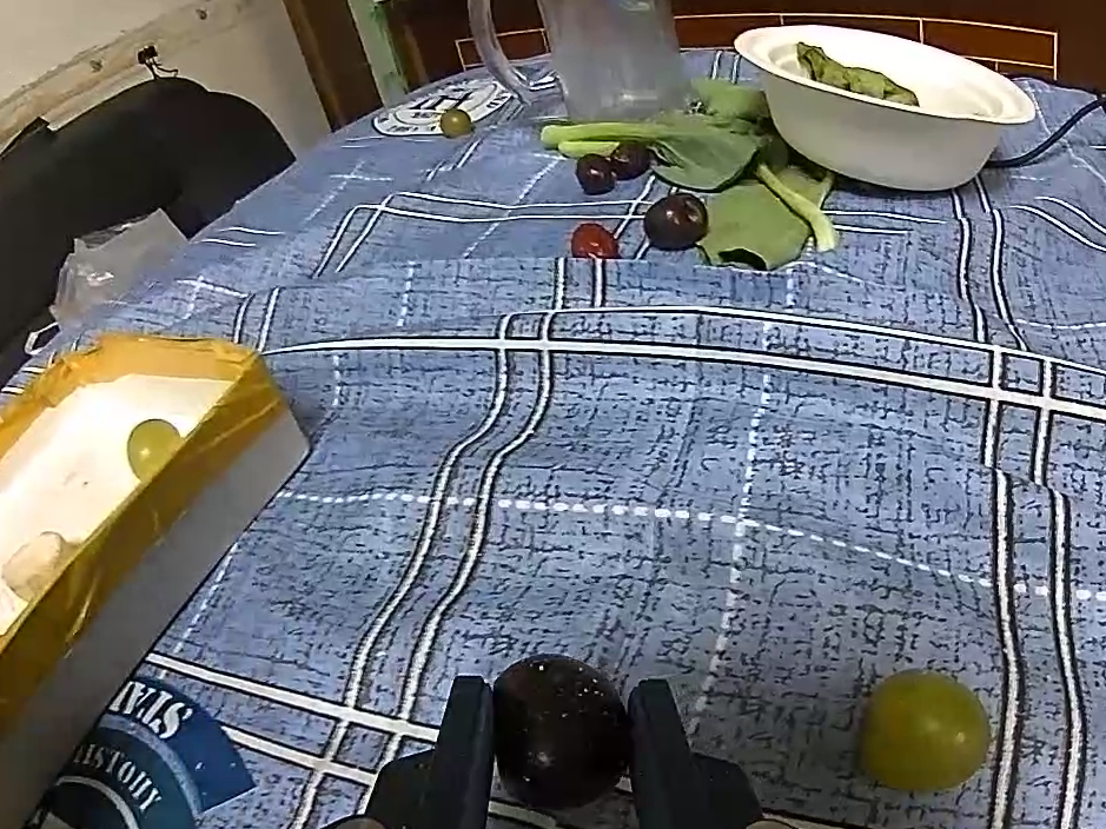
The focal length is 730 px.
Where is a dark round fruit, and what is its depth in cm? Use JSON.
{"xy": [560, 720], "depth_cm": 11.3}
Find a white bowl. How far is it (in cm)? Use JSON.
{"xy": [932, 146], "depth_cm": 25.2}
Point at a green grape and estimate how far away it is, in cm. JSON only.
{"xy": [926, 725], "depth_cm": 11.7}
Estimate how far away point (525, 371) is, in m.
0.240
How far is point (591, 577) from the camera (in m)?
0.179
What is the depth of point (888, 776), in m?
0.122
